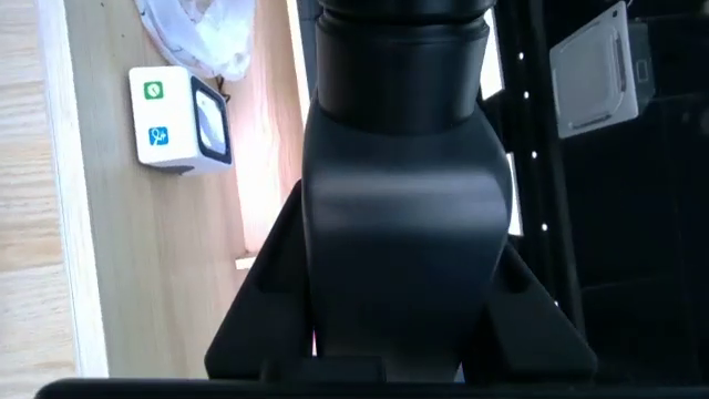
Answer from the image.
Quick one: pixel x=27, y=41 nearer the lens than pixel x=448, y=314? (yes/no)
no
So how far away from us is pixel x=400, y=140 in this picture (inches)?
Roughly 2.6 inches.
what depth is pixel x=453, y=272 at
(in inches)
It's roughly 2.7 inches from the lens.
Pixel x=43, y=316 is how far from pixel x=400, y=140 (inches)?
Roughly 12.7 inches.
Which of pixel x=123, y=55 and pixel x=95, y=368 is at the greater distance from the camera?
I think pixel x=123, y=55.
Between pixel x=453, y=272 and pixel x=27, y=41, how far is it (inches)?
Around 14.1 inches.
